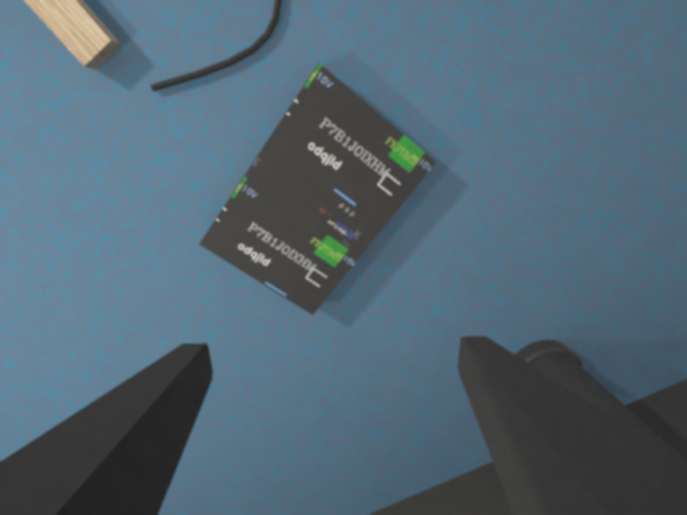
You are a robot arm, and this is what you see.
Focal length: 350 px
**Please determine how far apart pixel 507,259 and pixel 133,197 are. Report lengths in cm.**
About 39.9 centimeters.

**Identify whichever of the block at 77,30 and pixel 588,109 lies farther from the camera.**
Pixel 588,109.

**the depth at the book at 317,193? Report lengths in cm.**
About 33.6 centimeters.

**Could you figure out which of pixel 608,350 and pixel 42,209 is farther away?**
Pixel 608,350.

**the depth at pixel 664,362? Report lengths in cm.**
About 46.5 centimeters.

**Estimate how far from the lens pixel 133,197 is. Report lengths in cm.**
About 34.9 centimeters.

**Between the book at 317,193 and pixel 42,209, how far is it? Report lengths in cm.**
About 27.0 centimeters.

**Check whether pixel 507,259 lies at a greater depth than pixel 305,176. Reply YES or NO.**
YES.

